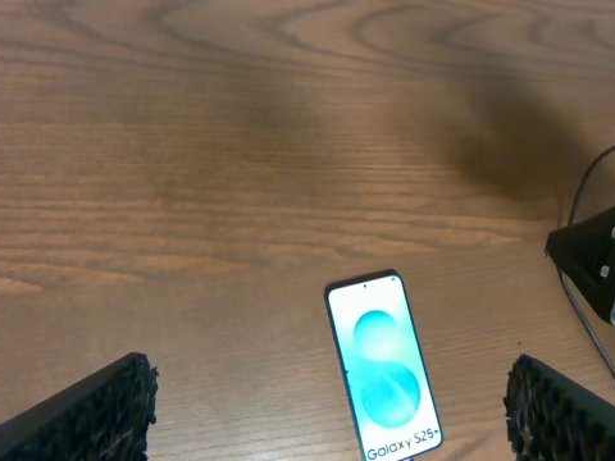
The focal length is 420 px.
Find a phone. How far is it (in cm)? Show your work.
Location: (392, 405)
Opposite edges: (343, 377), (422, 358)
Size in the image = √((422 - 343)² + (377 - 358)²) = 81 px
True size ≈ 7.5 cm
Distance = focal length × true size / size in the image = 420 × 7.5 / 81 = 38.9 cm
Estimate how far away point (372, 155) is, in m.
0.423
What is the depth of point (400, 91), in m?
0.451
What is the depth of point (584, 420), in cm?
6.8
